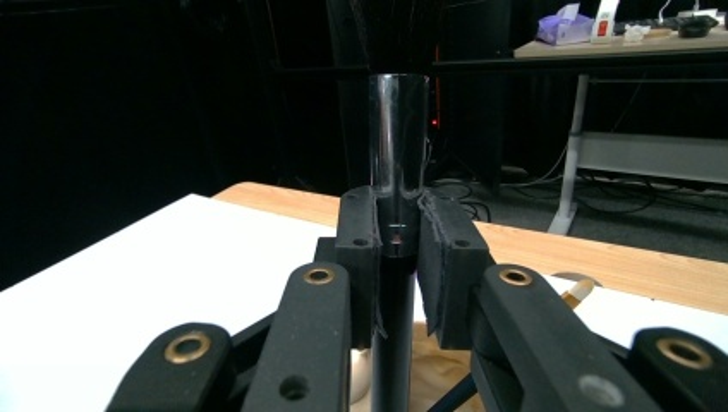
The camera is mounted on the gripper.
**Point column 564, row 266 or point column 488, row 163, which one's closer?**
Point column 564, row 266 is nearer.

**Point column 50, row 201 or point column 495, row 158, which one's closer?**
Point column 50, row 201 is nearer.

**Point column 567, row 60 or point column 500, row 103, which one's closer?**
Point column 567, row 60 is nearer.

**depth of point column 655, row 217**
5.0ft.

